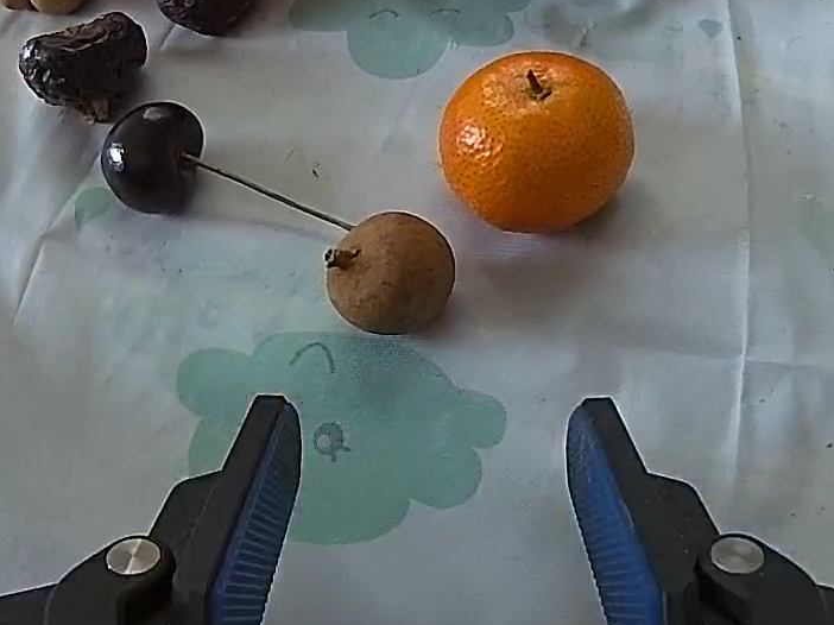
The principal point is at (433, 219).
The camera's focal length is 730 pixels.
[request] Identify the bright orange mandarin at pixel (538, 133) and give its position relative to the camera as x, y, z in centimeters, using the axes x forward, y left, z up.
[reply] (14.4, -2.1, 1.9)
